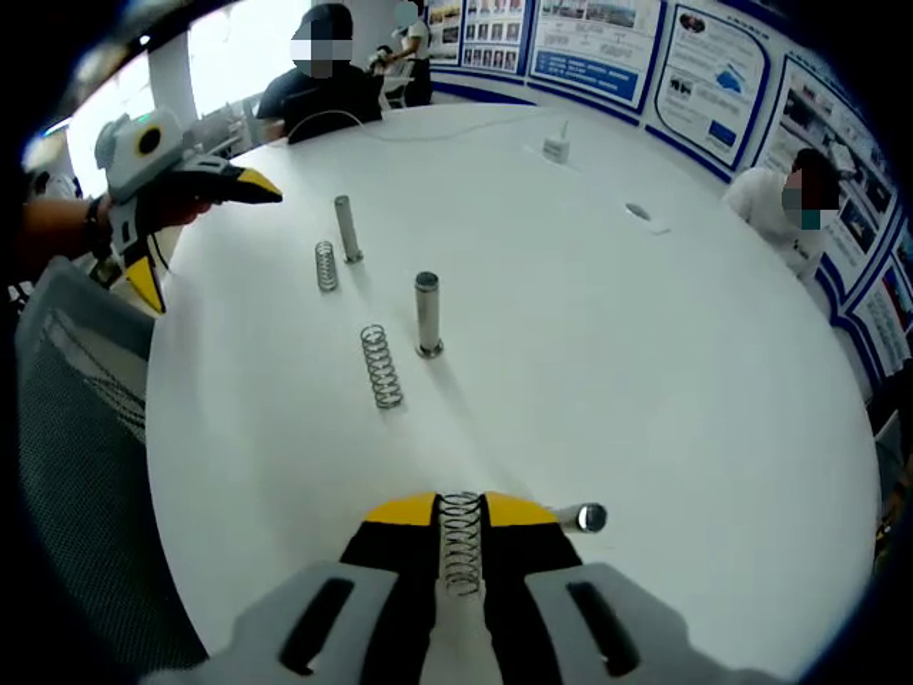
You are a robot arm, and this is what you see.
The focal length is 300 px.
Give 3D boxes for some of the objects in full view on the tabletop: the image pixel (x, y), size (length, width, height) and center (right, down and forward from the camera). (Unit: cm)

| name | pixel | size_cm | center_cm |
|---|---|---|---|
| silver metal pin | [427, 283] | [1.3, 1.0, 5.9] | [-1.5, -1.2, 16.7] |

